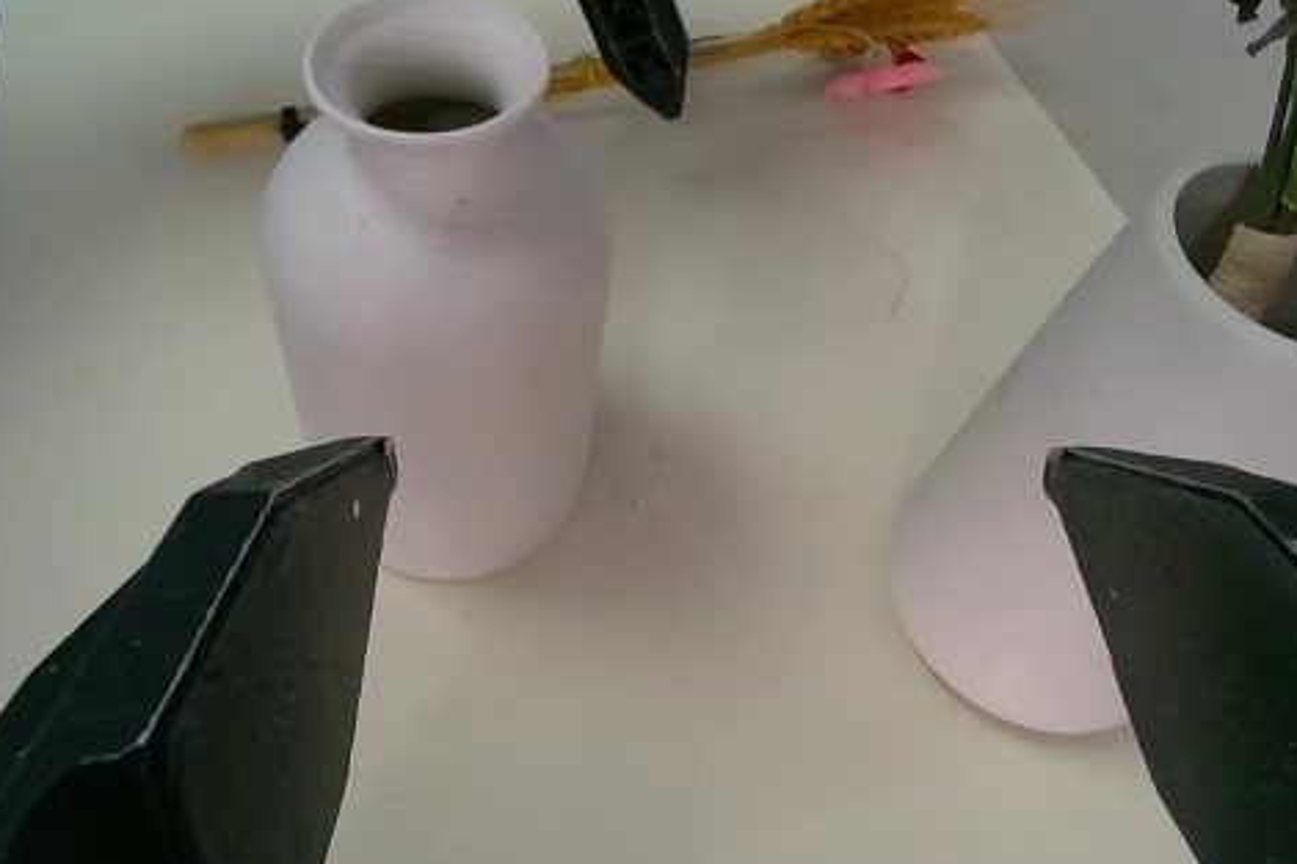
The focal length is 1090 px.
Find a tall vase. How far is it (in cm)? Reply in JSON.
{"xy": [437, 244], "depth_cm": 20.3}
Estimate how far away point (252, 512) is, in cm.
7.4
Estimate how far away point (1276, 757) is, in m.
0.072
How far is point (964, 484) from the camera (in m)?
0.269
